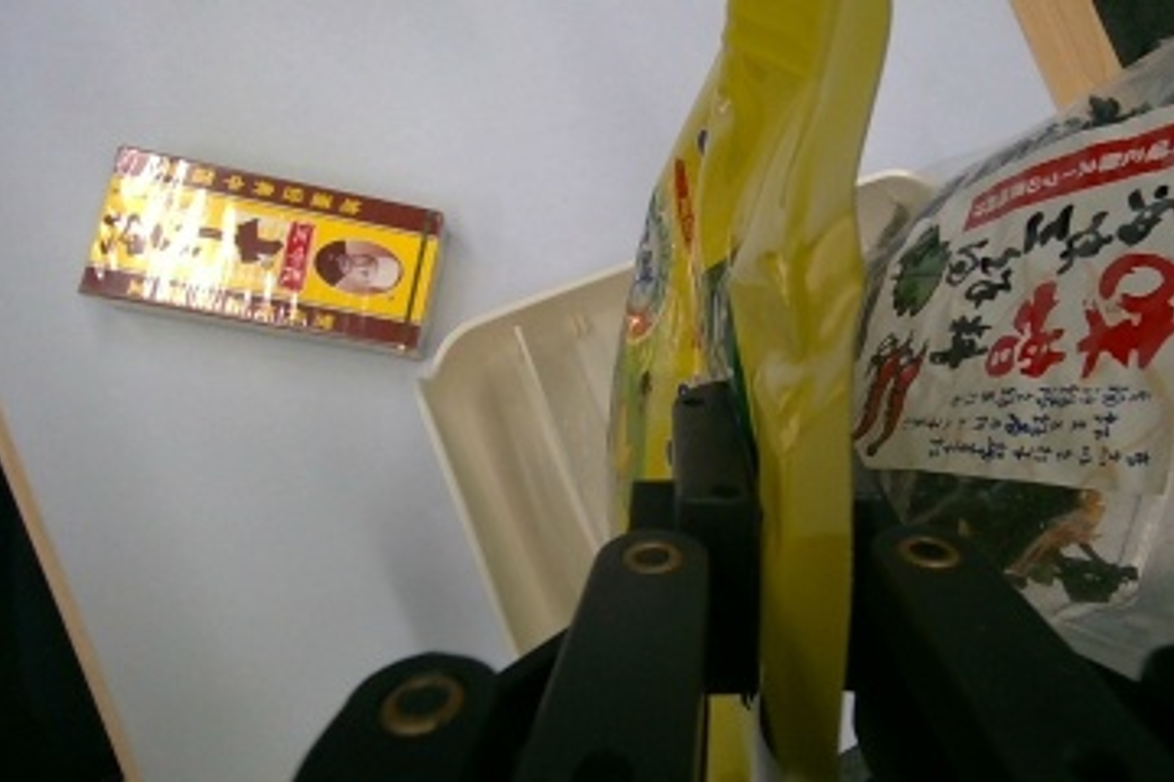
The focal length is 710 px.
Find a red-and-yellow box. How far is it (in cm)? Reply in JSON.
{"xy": [229, 246], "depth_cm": 27.1}
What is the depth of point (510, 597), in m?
0.293
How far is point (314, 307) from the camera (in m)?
0.275
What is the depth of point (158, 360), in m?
0.282
